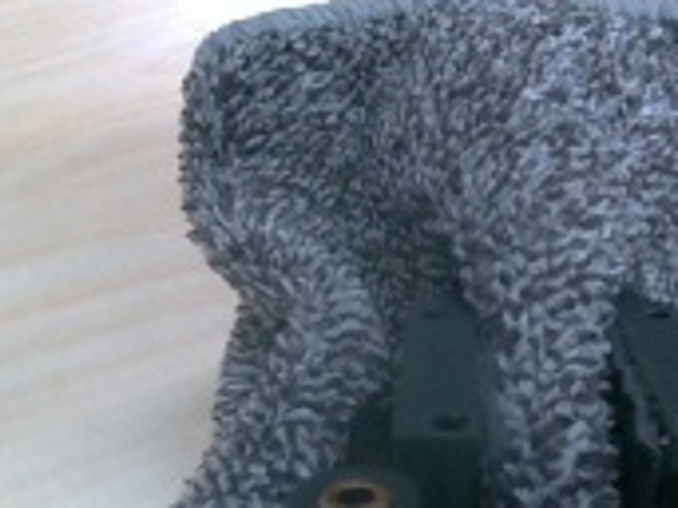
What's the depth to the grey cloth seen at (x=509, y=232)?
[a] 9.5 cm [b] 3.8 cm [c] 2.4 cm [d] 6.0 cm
a

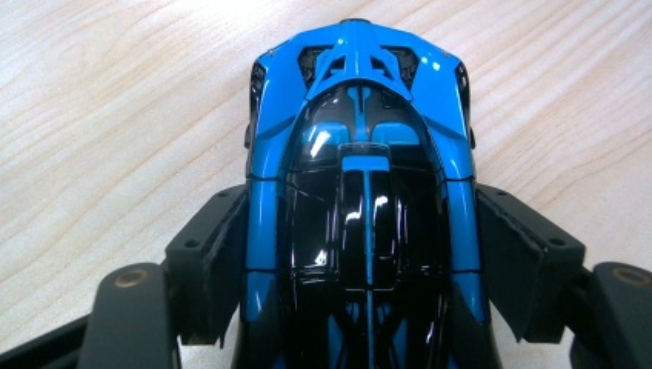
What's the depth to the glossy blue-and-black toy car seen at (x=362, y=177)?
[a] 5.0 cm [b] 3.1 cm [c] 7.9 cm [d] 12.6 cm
c

